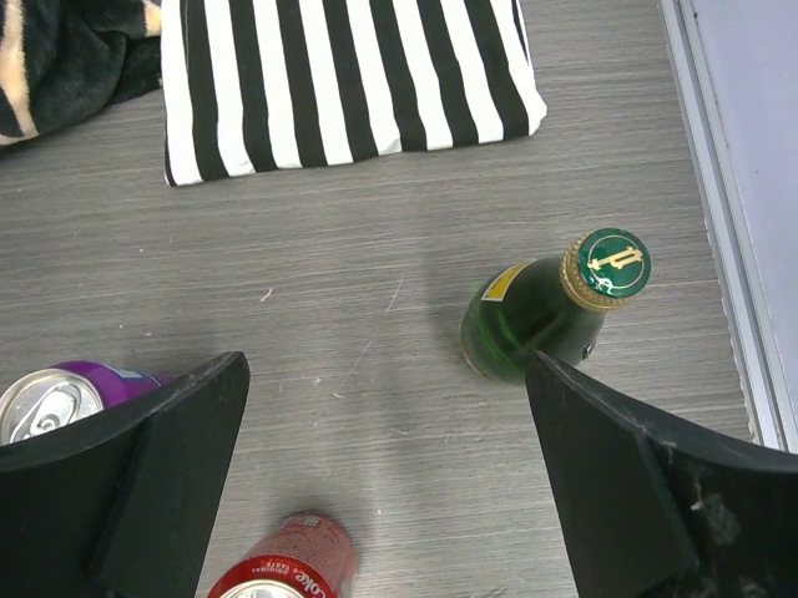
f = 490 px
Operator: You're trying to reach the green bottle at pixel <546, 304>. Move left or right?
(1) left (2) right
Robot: (2) right
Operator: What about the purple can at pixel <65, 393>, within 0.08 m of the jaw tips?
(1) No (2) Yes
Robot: (1) No
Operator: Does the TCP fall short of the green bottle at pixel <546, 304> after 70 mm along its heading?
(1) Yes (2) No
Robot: (2) No
